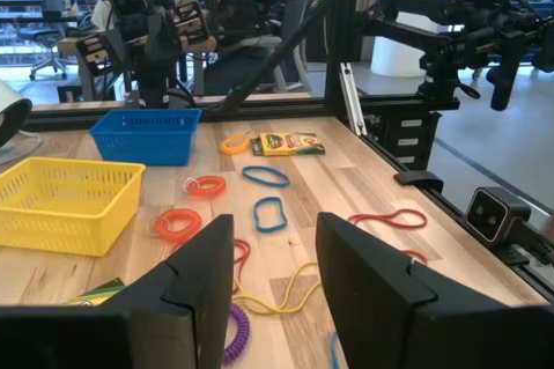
the orange coil at pixel (x=187, y=214) left/right from fingers ... left: 77 mm
depth reading for the orange coil at pixel (x=187, y=214) ... 434 mm
